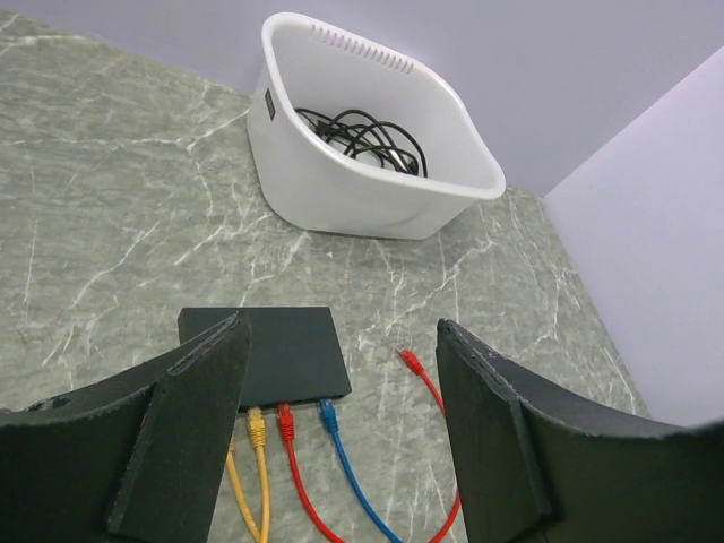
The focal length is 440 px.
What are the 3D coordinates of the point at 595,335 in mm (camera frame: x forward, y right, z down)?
(824, 440, 114)

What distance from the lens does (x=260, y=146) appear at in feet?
1.82

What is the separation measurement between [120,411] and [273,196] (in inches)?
19.57

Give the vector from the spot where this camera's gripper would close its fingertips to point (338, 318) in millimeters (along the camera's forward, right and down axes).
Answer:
(383, -20, 35)

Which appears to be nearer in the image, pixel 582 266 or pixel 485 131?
pixel 485 131

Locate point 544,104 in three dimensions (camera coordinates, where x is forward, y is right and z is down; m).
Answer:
(0.820, 0.344, -0.317)

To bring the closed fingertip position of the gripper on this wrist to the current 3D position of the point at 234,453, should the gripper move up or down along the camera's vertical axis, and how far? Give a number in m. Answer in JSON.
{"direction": "down", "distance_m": 0.140}

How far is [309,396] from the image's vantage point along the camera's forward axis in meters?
0.43

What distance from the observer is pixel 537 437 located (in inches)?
2.59

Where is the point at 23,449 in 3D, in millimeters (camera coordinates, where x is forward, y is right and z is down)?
(51, -39, 20)

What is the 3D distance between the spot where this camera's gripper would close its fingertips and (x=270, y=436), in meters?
0.31

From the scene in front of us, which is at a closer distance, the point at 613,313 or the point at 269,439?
the point at 269,439

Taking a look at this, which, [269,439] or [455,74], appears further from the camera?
[455,74]

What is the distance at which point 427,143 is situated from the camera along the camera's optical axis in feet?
2.45

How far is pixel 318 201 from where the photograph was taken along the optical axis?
52.1 centimetres

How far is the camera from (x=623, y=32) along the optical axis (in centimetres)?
72.0

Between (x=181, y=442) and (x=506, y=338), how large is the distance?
64.2 cm

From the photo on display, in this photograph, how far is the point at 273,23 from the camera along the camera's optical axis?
537mm

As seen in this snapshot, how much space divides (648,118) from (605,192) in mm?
160

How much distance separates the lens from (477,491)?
0.323 ft

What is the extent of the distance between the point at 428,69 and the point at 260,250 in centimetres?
41.5

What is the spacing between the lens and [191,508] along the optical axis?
0.10 m

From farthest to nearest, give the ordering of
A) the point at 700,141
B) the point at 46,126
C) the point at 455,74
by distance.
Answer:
the point at 700,141, the point at 455,74, the point at 46,126

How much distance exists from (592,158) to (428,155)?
45.2 cm

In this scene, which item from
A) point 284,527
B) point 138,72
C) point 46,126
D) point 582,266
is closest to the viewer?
point 284,527

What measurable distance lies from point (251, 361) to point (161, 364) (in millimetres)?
330

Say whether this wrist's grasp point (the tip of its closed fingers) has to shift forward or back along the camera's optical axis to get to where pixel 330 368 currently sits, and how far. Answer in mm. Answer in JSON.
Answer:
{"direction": "forward", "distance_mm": 308}
